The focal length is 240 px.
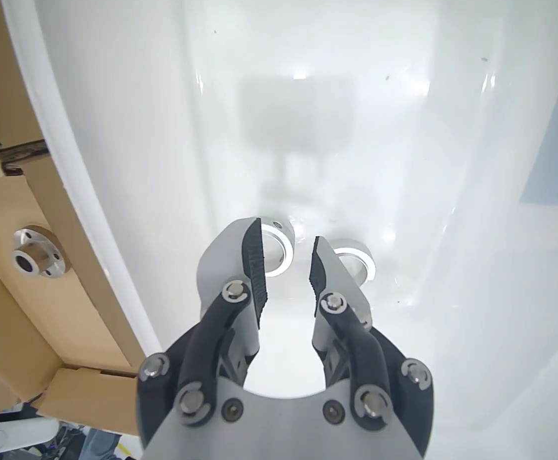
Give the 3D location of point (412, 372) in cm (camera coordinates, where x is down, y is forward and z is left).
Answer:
(4.4, 6.8, -4.1)

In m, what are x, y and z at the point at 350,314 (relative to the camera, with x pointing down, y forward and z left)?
(0.031, 0.084, -0.026)

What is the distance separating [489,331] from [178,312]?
311mm

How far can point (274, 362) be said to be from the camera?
265mm

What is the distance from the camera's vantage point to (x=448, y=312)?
20.9 cm

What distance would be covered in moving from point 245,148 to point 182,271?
0.126 m

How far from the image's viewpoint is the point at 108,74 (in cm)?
14.9

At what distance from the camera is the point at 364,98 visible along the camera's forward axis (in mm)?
142

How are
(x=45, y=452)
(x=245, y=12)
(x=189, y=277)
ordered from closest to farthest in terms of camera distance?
(x=245, y=12) < (x=189, y=277) < (x=45, y=452)

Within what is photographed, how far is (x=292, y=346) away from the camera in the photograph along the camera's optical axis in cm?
25.0

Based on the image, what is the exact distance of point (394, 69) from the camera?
0.439ft

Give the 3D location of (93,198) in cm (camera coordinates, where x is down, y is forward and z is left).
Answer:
(-2.6, 18.7, 14.7)

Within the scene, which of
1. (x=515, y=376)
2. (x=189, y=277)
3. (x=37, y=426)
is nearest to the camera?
(x=189, y=277)

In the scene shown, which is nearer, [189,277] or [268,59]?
[268,59]

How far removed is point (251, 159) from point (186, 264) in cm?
11.2

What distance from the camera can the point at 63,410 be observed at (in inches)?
10.93

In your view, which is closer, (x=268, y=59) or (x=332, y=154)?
(x=268, y=59)

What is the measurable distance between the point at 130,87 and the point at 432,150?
19.6 centimetres

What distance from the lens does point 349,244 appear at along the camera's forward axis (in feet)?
0.585

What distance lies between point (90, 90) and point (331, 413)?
0.715 ft

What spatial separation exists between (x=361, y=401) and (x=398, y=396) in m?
0.017

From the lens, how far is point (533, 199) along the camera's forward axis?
0.154 meters
